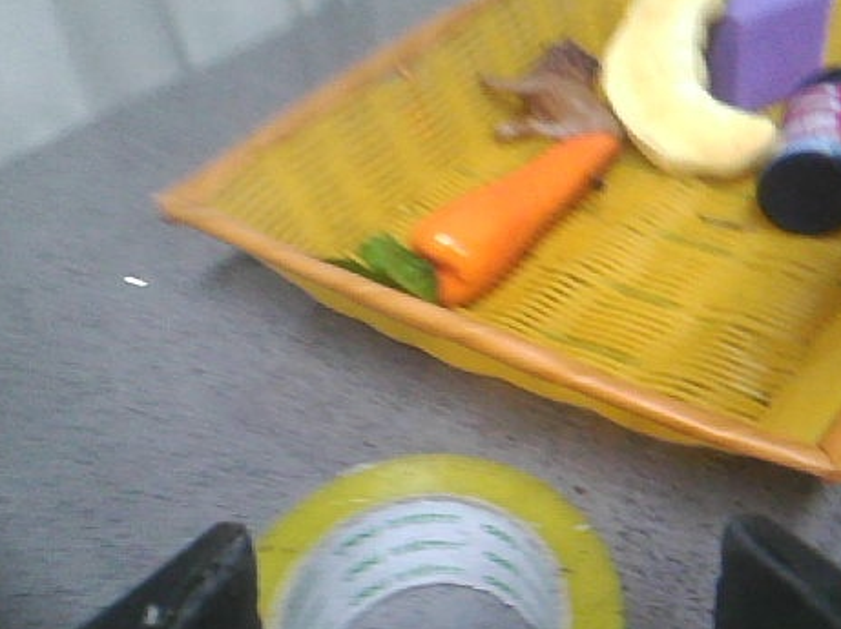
Query: Would rotating the camera to the right push the yellow basket near 664,312 further from the centre of view?
Result: no
Query: The yellow basket near 664,312 would end up on which side, right or left, if the picture were turned through 180°?
Result: left
